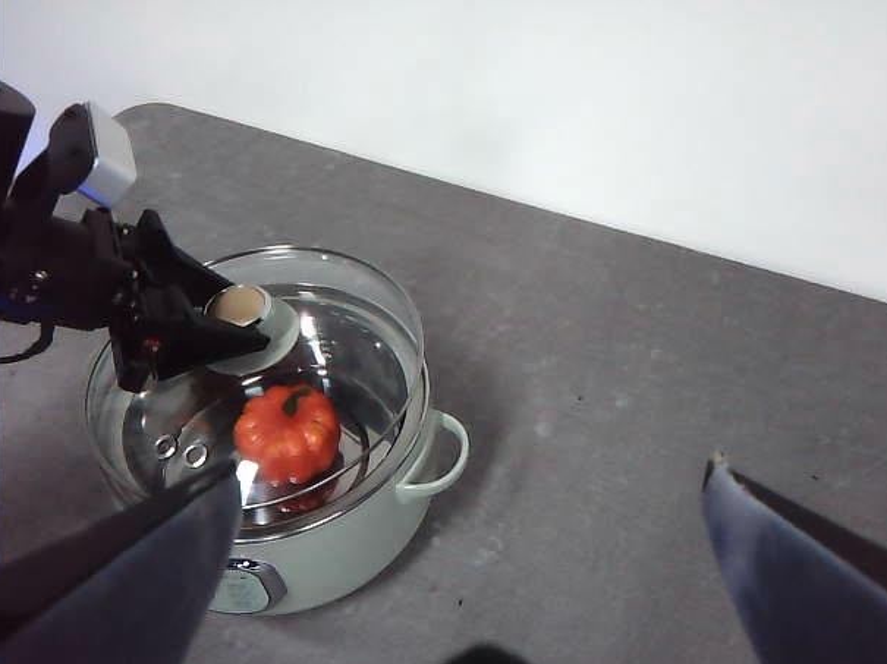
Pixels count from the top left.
(1) Taking x to grow rightward, would the offset dx = x_centre - x_object for the orange pumpkin be positive or negative?
Solution: positive
(2) Which answer, left or right, is the true side of the gripper where the orange pumpkin sits in the camera view?
Solution: left
